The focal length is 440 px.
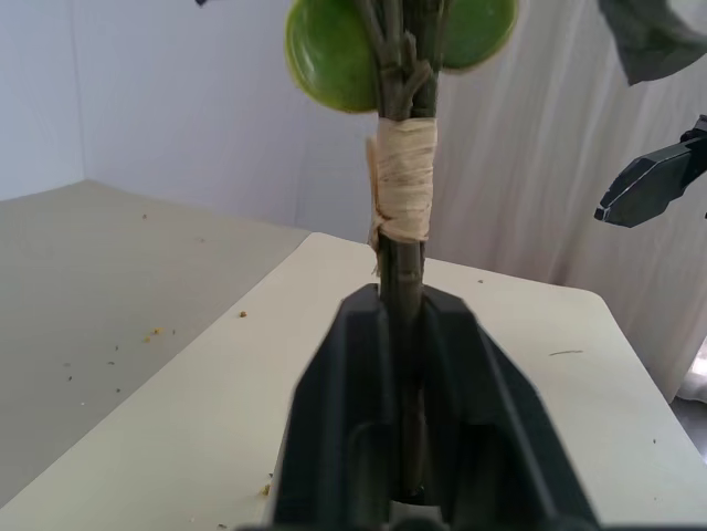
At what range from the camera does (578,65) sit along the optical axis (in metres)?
0.96

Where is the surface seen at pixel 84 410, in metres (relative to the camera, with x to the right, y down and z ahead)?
(-0.175, 0.094, 0.280)

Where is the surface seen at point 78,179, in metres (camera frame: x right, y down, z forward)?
(-0.445, -0.142, 0.699)

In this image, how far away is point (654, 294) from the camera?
103.6 cm

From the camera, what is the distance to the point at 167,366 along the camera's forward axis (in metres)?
0.33

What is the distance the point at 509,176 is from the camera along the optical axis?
3.586 feet

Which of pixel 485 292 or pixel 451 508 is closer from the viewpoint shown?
pixel 451 508

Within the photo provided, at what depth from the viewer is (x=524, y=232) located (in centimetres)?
112.3

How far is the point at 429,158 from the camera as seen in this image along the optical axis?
0.276ft

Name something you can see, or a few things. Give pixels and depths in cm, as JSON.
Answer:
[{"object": "pale raffia wrap", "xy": [402, 184], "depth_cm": 8.4}]

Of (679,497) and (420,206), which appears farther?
(679,497)

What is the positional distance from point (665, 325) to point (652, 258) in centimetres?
17.6

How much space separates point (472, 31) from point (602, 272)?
3.784 feet

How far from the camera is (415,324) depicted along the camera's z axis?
0.09 m

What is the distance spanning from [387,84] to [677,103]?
112.7 cm

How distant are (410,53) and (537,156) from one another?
109.1 centimetres

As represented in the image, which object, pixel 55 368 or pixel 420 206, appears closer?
pixel 420 206

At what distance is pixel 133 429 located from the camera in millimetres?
271
